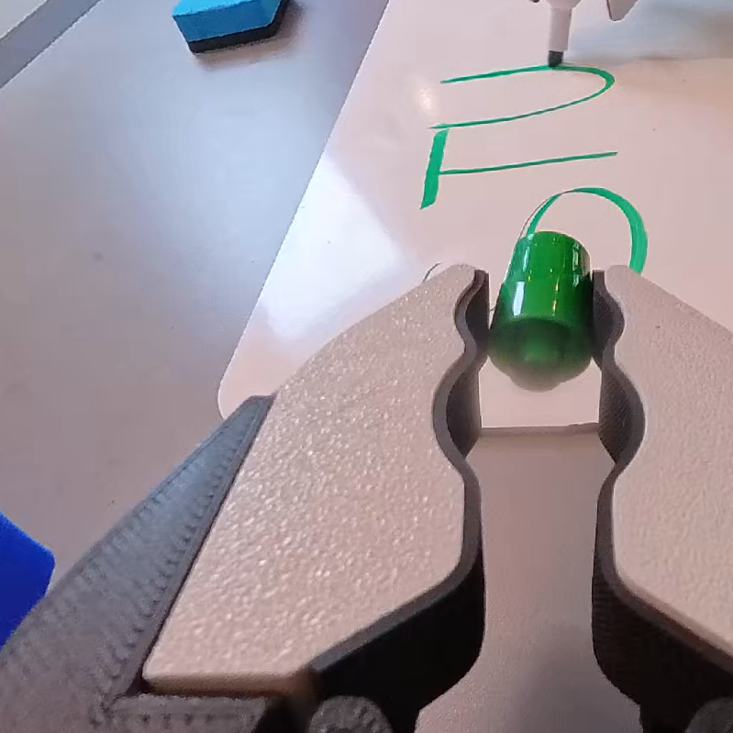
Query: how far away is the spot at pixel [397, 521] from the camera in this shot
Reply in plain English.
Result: The range from the camera to the spot at pixel [397, 521] is 0.080m.
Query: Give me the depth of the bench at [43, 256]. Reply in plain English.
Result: Along the camera's viewing axis, the bench at [43, 256] is 0.328m out.
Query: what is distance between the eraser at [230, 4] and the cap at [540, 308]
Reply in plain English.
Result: The distance from the eraser at [230, 4] to the cap at [540, 308] is 0.336m.
